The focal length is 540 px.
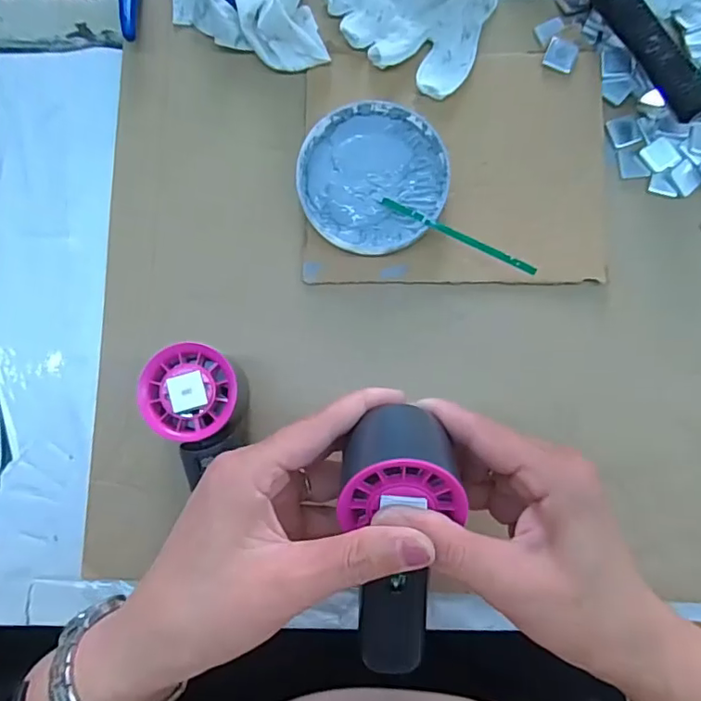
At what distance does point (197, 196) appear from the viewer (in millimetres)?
383

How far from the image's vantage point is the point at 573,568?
223 millimetres

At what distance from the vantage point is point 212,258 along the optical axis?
1.237ft

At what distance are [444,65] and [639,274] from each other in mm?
197

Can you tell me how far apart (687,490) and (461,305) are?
0.189 metres

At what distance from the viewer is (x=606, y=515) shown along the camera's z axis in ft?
0.757

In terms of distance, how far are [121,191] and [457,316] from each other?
9.92 inches

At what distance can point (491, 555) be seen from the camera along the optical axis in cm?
22.4

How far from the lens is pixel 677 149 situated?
37.2 cm

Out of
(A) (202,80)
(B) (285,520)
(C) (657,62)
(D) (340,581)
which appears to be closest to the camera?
(D) (340,581)

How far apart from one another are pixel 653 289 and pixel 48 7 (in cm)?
47.8

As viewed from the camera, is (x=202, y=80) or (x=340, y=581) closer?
(x=340, y=581)

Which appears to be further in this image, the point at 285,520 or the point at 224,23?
the point at 224,23

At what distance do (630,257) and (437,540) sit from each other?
9.97 inches

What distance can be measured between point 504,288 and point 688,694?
236mm

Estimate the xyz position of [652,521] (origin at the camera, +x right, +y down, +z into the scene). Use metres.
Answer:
(0.196, 0.111, 0.351)

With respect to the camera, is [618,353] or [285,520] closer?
[285,520]

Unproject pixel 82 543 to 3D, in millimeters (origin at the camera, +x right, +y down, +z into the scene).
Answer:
(-176, 127, 355)

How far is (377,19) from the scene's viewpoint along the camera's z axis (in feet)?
1.259

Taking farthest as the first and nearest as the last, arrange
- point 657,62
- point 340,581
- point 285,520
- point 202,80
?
point 202,80
point 657,62
point 285,520
point 340,581

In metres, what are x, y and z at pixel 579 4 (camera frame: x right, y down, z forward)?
(0.165, -0.249, 0.389)

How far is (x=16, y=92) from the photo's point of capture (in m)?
0.394

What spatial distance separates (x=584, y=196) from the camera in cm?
37.3
